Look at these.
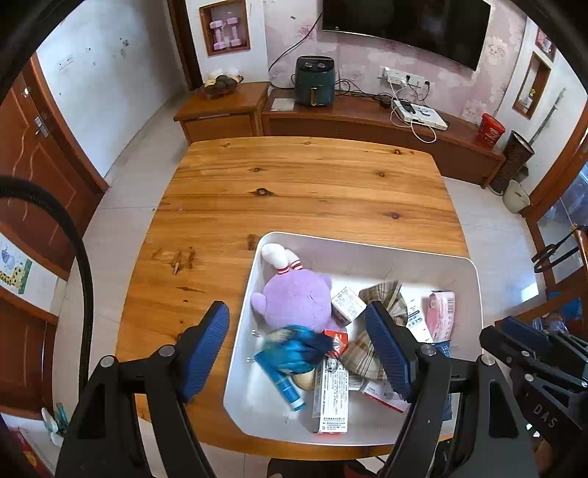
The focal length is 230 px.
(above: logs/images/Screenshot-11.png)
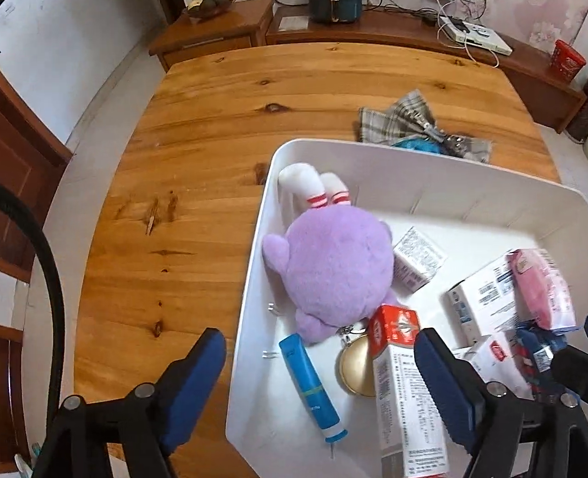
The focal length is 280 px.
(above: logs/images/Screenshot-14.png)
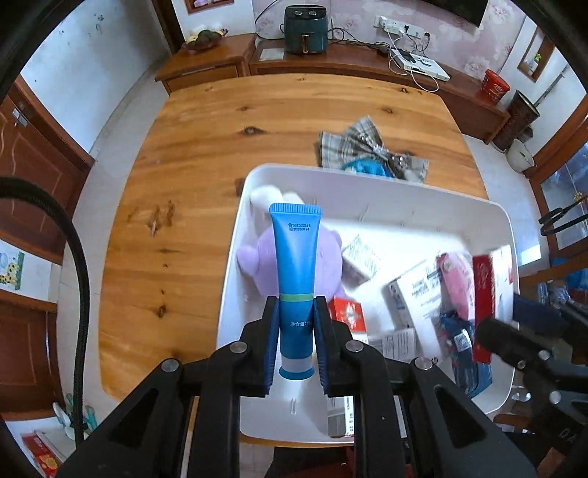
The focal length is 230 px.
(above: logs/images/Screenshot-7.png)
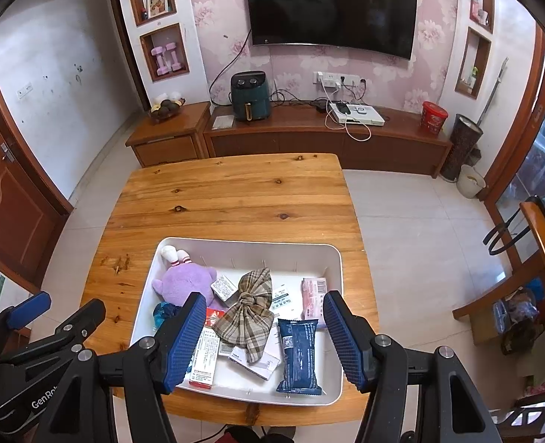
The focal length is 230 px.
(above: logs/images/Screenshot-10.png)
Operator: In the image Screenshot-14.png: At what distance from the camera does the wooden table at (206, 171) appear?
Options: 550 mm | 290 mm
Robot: 290 mm
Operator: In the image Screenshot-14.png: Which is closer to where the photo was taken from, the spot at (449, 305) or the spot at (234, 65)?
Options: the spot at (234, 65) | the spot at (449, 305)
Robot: the spot at (449, 305)
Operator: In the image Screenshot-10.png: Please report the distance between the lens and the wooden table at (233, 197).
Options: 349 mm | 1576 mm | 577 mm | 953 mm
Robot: 577 mm
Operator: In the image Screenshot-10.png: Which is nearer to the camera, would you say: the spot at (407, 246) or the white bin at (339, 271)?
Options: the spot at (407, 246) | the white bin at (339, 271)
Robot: the white bin at (339, 271)
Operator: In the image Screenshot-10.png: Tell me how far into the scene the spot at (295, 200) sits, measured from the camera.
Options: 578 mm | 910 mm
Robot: 578 mm
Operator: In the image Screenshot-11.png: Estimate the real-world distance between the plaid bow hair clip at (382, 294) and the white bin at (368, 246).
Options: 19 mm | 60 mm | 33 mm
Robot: 60 mm
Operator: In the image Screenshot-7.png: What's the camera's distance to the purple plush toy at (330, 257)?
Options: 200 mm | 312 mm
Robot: 200 mm
